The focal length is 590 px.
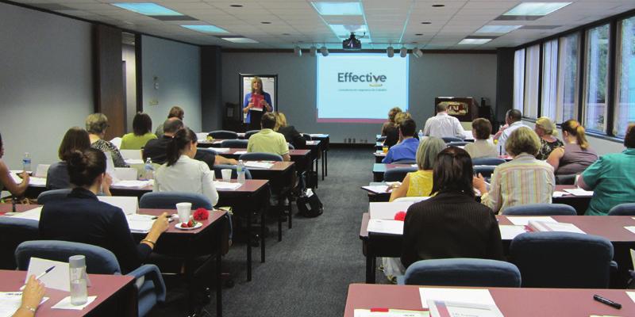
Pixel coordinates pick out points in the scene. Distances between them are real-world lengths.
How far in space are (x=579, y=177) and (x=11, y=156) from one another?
281 inches

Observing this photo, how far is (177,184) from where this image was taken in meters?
4.45

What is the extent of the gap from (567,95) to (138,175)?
8.81 meters

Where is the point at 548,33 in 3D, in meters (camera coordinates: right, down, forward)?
(4.58, -2.48, 11.71)

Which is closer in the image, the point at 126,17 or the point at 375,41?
the point at 126,17

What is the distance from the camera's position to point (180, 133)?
4469mm

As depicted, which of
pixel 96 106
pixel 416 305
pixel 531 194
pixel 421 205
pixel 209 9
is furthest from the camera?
pixel 96 106

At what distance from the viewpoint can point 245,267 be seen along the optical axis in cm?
536

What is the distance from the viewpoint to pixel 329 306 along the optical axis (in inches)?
173

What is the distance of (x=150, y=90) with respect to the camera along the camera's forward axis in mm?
12633

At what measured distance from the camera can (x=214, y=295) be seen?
4.59m

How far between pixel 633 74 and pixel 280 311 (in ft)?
23.0

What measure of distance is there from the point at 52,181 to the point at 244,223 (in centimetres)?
298

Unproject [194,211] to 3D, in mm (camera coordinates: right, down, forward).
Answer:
(-771, 337, 3709)

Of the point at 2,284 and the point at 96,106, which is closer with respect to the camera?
the point at 2,284

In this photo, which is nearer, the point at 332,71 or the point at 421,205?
the point at 421,205

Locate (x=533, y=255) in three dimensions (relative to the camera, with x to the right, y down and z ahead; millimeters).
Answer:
(1055, 474, 2877)

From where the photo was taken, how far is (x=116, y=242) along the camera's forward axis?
2.89 meters

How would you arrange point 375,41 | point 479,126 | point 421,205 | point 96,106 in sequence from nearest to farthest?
point 421,205, point 479,126, point 96,106, point 375,41

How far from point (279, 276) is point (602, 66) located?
738 cm

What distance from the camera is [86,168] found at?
291 cm

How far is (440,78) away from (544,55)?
377cm

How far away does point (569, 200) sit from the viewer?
4.95 meters
